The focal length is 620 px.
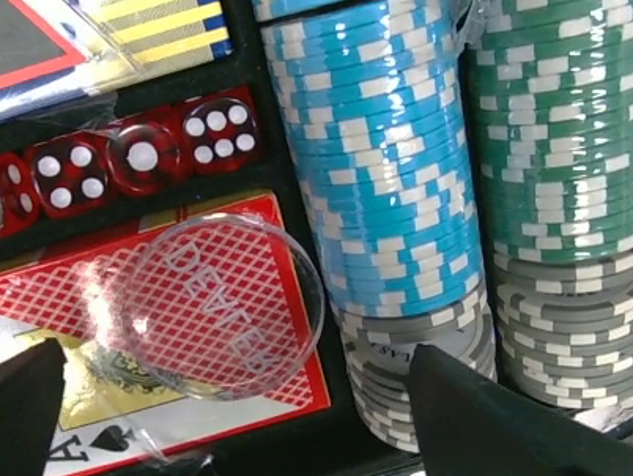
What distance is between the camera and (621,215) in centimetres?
14.4

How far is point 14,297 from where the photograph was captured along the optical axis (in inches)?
5.65

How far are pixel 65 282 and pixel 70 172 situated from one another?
0.03m

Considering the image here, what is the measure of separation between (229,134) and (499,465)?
3.55 inches

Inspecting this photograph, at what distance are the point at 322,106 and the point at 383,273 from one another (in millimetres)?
39

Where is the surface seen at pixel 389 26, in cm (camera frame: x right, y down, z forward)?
(1.3, -4.0, 12.1)

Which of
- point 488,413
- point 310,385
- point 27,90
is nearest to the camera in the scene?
point 488,413

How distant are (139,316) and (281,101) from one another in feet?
0.20

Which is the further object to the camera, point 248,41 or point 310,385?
point 310,385

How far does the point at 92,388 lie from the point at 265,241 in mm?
61

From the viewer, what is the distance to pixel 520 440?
3.45 inches

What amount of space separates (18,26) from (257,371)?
0.10m

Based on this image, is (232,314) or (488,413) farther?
(232,314)

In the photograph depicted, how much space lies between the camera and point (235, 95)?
0.14 m

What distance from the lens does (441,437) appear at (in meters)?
0.12

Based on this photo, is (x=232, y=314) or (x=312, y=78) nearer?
(x=312, y=78)

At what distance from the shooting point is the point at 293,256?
5.99 inches

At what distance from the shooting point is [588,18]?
12.7 cm

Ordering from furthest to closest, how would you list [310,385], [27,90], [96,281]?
[310,385] → [96,281] → [27,90]

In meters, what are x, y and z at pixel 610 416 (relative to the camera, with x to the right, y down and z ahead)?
(0.107, 0.066, 0.230)

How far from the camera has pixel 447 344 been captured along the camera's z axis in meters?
0.15

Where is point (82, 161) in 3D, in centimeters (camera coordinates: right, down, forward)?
(-5.3, -1.7, 13.7)

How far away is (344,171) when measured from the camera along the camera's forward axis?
0.13 metres
